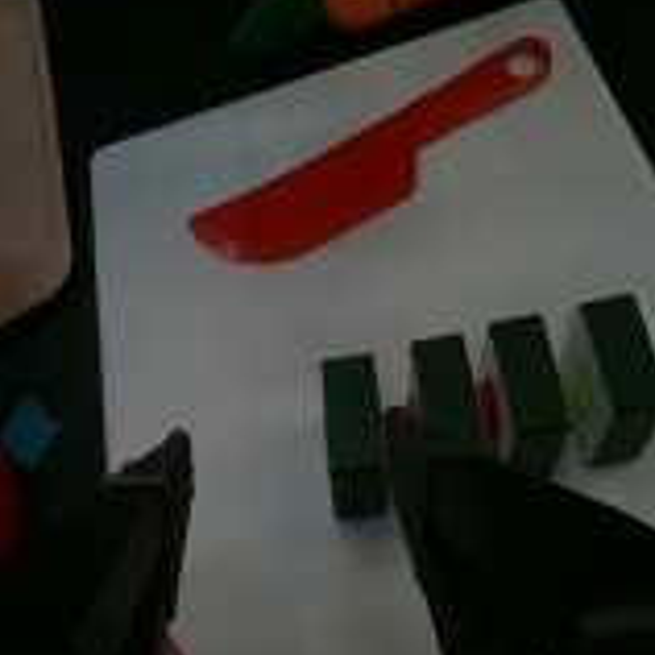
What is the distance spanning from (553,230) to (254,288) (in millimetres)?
127

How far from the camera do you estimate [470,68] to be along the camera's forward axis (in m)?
0.318

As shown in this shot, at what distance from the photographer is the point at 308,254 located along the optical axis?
0.283 metres

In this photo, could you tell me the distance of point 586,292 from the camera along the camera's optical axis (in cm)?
26.7

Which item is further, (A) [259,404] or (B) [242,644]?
(A) [259,404]

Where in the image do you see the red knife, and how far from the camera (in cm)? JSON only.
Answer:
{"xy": [354, 167], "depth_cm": 30.0}

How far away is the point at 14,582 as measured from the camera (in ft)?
0.262

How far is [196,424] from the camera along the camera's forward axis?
0.834 ft

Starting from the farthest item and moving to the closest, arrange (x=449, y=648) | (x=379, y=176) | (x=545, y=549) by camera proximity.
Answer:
(x=379, y=176), (x=449, y=648), (x=545, y=549)

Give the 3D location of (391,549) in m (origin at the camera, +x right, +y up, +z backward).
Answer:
(0.022, -0.059, -0.230)

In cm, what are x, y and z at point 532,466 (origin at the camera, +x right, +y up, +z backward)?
(6.8, -3.5, -22.1)

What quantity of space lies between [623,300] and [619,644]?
17.3 cm

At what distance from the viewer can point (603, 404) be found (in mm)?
219

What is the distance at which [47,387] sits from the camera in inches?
10.57

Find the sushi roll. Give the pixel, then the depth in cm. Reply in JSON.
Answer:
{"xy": [495, 404], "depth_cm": 22.2}

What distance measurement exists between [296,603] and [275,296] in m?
0.098

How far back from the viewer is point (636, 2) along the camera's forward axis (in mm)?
331
